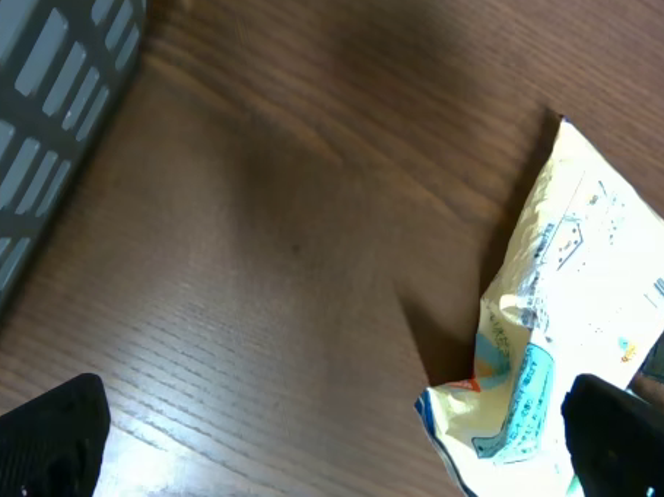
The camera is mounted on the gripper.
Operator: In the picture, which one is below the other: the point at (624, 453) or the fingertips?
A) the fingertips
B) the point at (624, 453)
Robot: B
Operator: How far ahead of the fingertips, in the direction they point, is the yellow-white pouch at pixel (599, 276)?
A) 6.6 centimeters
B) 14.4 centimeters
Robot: B
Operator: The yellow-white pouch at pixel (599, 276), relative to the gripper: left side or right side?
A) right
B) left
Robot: A
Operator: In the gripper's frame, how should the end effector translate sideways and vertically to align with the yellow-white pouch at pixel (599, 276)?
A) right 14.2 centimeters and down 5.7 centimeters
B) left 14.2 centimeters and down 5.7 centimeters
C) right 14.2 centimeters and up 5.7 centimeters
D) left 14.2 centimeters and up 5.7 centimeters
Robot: A
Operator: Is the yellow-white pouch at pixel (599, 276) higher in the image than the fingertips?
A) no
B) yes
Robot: B
